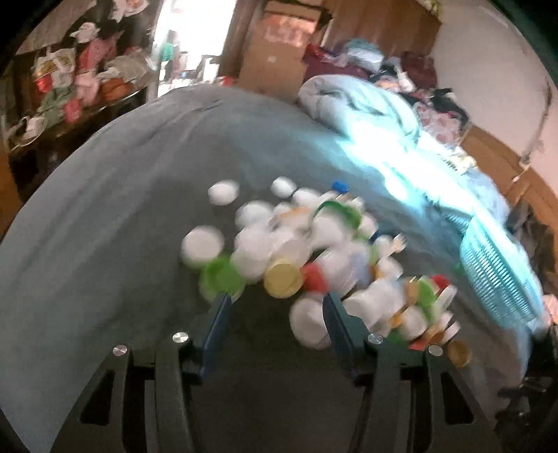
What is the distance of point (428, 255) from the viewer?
31.3 centimetres

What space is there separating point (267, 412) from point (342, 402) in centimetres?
5.7

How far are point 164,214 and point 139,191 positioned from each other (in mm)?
57

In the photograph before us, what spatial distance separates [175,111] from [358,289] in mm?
571

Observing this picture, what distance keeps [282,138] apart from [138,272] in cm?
43.6

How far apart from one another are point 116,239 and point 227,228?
0.115m

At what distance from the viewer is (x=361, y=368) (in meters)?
0.062

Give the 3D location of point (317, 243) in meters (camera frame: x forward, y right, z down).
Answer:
(0.192, 0.037, 0.004)

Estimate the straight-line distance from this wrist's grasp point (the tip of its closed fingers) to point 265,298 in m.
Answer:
0.042

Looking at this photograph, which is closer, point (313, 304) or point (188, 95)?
point (313, 304)

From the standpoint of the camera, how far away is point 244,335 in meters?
0.143

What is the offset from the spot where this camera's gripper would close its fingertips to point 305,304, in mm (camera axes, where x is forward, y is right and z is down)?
(24, 22, 14)

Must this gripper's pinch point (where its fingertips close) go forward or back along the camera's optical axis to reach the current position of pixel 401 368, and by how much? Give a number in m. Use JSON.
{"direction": "back", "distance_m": 0.072}

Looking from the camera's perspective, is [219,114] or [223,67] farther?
[223,67]

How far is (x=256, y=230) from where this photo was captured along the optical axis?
0.187m

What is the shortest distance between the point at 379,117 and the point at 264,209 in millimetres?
927

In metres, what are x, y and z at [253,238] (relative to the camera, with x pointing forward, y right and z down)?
(0.178, -0.019, -0.001)

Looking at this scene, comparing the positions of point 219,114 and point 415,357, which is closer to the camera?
point 415,357

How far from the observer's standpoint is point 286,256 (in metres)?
0.176

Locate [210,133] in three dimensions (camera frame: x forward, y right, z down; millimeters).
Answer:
(381, -133, -215)

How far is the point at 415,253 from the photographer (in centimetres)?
30.4

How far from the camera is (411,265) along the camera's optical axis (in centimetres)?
27.8

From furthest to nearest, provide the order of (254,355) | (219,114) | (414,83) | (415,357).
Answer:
(414,83) → (219,114) → (254,355) → (415,357)

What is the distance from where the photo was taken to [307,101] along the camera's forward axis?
0.747m

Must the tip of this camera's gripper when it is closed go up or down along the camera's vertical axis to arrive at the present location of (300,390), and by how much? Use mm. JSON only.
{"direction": "down", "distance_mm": 71}

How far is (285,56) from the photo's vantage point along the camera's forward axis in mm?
1072

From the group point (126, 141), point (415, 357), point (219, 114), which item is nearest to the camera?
point (415, 357)
